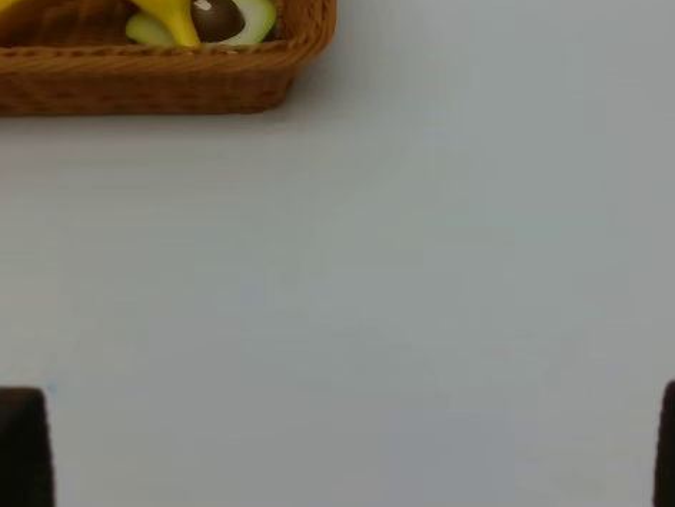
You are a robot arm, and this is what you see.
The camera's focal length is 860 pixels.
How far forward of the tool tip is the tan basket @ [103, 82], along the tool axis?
37 cm

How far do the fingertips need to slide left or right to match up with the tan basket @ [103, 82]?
left by 13 cm

